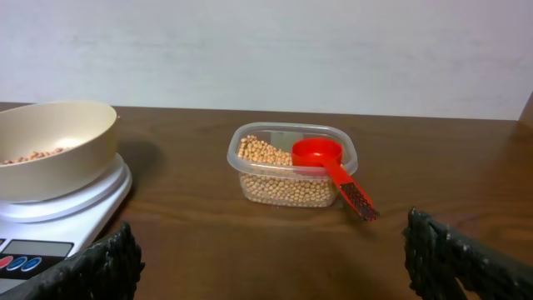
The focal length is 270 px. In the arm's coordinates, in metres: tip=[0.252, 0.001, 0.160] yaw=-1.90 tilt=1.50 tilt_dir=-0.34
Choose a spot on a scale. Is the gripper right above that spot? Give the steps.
Scale: at (51, 227)
Spot straight below the gripper: below the image
Error right in the image ≈ -0.225 m
Error up in the image ≈ 0.145 m
Image right, in the arm's axes = (cos(yaw), sin(yaw)) = (cos(-1.90), sin(-1.90)) = (-0.323, -0.946)
Image up, in the arm's axes = (-sin(yaw), cos(yaw)) = (0.946, -0.323)
Move = error right × image right + error up × image up = -0.225 × (-0.323, -0.946) + 0.145 × (0.946, -0.323) = (0.210, 0.166) m
Target = tip + move = (0.252, 0.001) + (0.210, 0.166) = (0.462, 0.167) m
Distance to move = √(0.210² + 0.166²) = 0.268 m
Lined up (within 0.02 m)? 0.268 ≥ 0.02, so no
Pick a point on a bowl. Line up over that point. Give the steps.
Bowl: at (43, 127)
Spot straight below the gripper: below the image
Error right in the image ≈ -0.305 m
Error up in the image ≈ 0.274 m
Image right, in the arm's axes = (cos(yaw), sin(yaw)) = (cos(-1.90), sin(-1.90)) = (-0.323, -0.946)
Image up, in the arm's axes = (-sin(yaw), cos(yaw)) = (0.946, -0.323)
Move = error right × image right + error up × image up = -0.305 × (-0.323, -0.946) + 0.274 × (0.946, -0.323) = (0.358, 0.200) m
Target = tip + move = (0.252, 0.001) + (0.358, 0.200) = (0.610, 0.201) m
Distance to move = √(0.358² + 0.200²) = 0.410 m
Lined up before moving (within 0.02 m)? 0.410 ≥ 0.02, so no
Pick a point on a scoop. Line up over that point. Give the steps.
Scoop: at (317, 151)
Spot straight below the gripper: below the image
Error right in the image ≈ 0.074 m
Error up in the image ≈ 0.253 m
Image right, in the arm's axes = (cos(yaw), sin(yaw)) = (cos(-1.90), sin(-1.90)) = (-0.323, -0.946)
Image up, in the arm's axes = (-sin(yaw), cos(yaw)) = (0.946, -0.323)
Move = error right × image right + error up × image up = 0.074 × (-0.323, -0.946) + 0.253 × (0.946, -0.323) = (0.215, -0.152) m
Target = tip + move = (0.252, 0.001) + (0.215, -0.152) = (0.467, -0.151) m
Distance to move = √(0.215² + (-0.152)²) = 0.263 m
Lined up before moving (within 0.02 m)? 0.263 ≥ 0.02, so no
